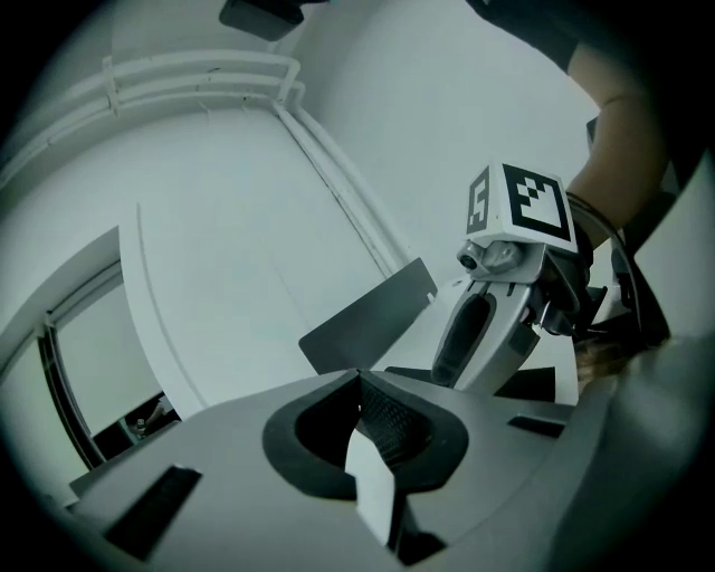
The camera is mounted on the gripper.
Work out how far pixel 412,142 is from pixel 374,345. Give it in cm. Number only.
111.5
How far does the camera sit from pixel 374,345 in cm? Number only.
64.3
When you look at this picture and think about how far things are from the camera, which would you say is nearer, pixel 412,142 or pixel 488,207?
pixel 488,207
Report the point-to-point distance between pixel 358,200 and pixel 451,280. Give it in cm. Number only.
77.9
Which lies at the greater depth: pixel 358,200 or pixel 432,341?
pixel 358,200
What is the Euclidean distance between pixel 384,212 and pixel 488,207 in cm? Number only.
102.6
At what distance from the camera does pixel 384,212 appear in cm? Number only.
102.5
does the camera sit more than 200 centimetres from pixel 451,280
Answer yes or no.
No.
